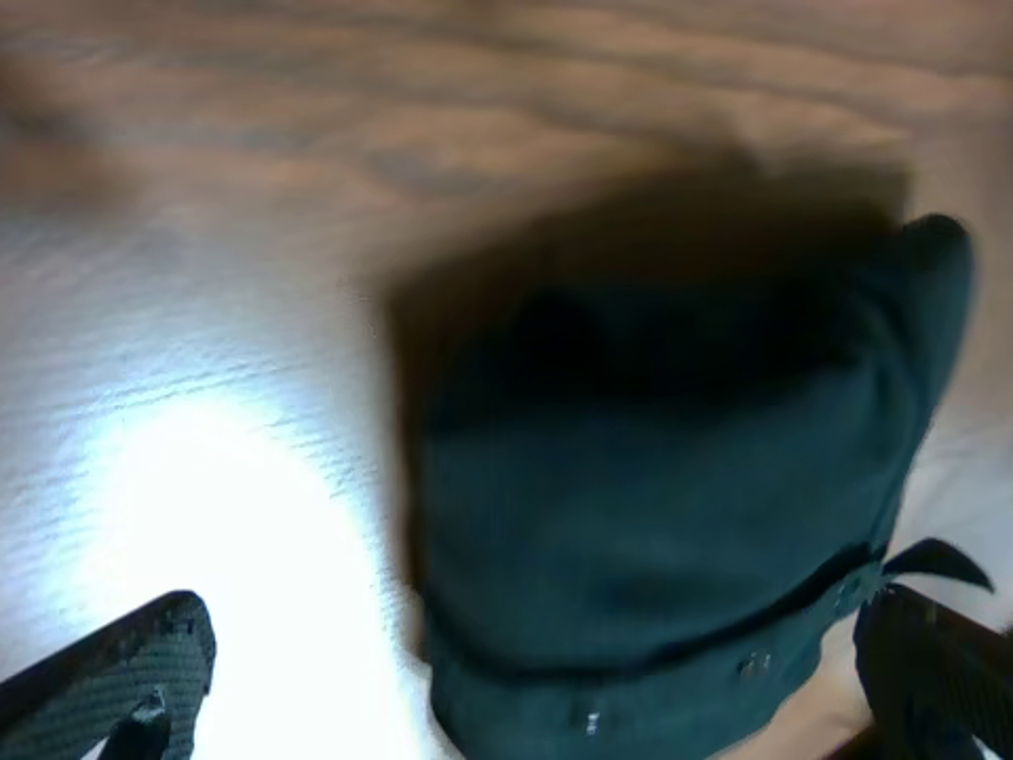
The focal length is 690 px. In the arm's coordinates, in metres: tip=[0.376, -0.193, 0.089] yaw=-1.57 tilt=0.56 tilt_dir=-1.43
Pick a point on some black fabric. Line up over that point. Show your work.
Black fabric: pixel (674, 429)
Where the gripper would land: (325, 389)
Gap right in the image ~ 0.064 m
Gap up in the image ~ -0.003 m
Image right, in the arm's axes = (cos(yaw), sin(yaw)) = (cos(-1.57), sin(-1.57)) = (0.001, -1.000)
Image up, in the arm's axes = (-sin(yaw), cos(yaw)) = (1.000, 0.001)
Move = gap right * image right + gap up * image up = 0.064 * (0.001, -1.000) + (-0.003) * (1.000, 0.001) = (-0.003, -0.064) m
Target = tip + move = (0.376, -0.193) + (-0.003, -0.064) = (0.373, -0.257) m
Length of the move = sqrt((-0.003)**2 + (-0.064)**2) = 0.064 m
Already lined up (within 0.02 m)? 0.064 >= 0.02, so no
